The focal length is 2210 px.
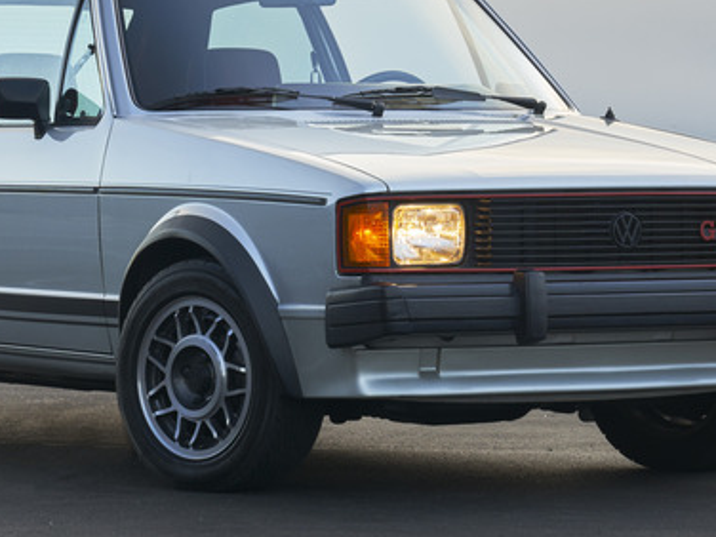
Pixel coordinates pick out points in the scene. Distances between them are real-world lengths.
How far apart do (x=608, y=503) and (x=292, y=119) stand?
1.67 metres

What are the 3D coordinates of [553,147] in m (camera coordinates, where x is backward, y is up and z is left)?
(-7.21, 0.39, -0.64)

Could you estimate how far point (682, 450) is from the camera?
26.0 ft

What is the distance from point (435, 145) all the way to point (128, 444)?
2264 mm

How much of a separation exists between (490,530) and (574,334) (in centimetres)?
66

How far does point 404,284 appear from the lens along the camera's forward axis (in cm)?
651

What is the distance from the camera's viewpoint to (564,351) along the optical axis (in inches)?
266

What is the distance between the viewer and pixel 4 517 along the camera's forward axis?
6.74 m

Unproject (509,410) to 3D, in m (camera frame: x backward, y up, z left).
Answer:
(-7.04, -0.45, -0.48)

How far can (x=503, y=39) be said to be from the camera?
8745 mm

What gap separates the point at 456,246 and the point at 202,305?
0.91 meters

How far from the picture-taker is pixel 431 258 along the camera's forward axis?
663cm

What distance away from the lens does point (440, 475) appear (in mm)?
7790

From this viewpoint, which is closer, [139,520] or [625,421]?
[139,520]

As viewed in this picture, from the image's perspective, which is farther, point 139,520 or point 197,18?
point 197,18

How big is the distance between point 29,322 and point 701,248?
2.46 meters

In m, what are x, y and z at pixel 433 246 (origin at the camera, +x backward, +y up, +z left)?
(-6.63, 0.07, -0.23)

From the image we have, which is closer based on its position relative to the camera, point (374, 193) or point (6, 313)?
point (374, 193)

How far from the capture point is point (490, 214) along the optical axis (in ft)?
21.9

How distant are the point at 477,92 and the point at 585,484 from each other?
62.5 inches

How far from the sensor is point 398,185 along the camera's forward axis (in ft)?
21.5
